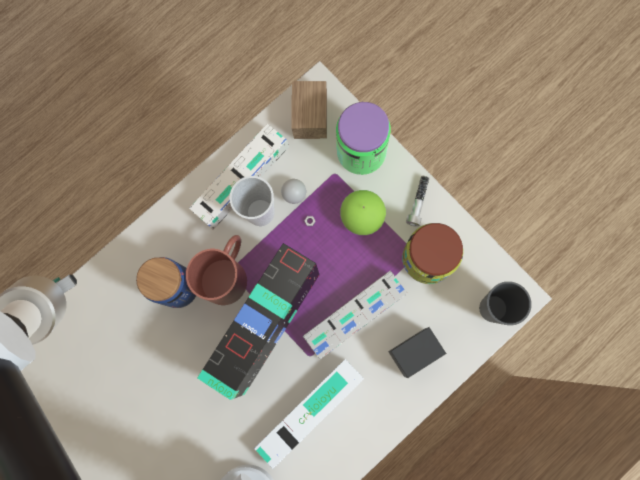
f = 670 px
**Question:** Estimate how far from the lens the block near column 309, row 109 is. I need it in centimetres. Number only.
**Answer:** 113

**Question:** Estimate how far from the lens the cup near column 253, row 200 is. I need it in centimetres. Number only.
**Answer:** 115

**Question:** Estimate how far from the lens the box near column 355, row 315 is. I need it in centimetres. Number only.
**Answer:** 108

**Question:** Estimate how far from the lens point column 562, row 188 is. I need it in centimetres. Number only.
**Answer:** 206

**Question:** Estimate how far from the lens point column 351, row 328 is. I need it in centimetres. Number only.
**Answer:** 108

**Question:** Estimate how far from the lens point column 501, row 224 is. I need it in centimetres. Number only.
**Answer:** 205

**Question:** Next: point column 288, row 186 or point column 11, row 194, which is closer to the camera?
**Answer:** point column 288, row 186

